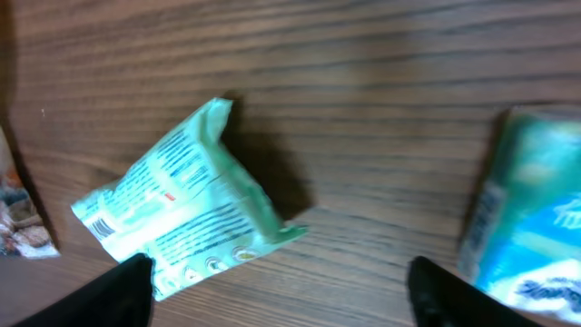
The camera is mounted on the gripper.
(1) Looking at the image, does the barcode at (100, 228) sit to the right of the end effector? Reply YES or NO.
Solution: NO.
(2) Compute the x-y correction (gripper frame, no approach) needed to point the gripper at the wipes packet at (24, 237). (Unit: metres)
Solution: 0.183 metres left, 0.060 metres down.
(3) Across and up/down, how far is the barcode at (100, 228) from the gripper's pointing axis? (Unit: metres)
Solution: 0.104 metres left, 0.030 metres down.
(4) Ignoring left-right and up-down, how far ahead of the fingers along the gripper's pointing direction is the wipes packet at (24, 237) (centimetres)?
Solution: 8.9 centimetres.
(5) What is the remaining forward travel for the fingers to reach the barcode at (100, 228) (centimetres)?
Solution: 6.0 centimetres.
